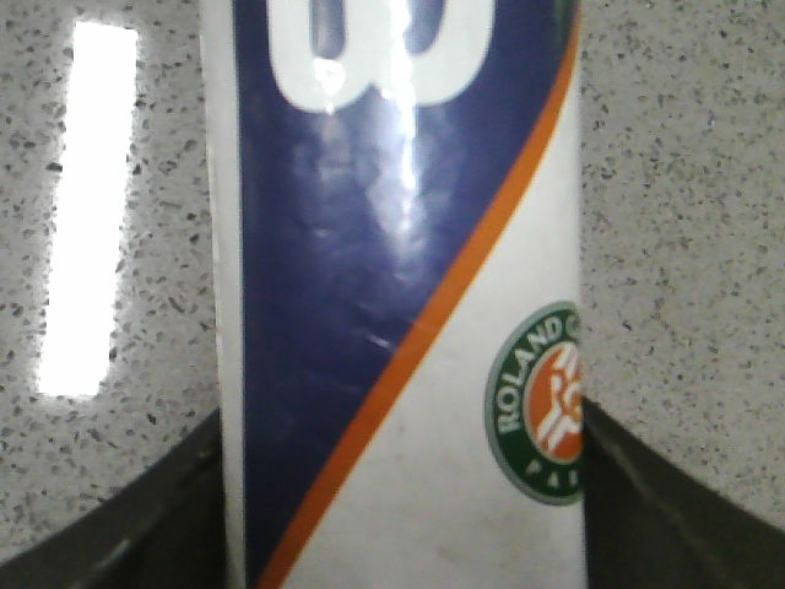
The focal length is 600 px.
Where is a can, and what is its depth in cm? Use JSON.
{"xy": [394, 138], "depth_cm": 7.6}
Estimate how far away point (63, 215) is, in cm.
14.4
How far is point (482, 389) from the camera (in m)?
0.079
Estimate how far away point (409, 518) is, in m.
0.078
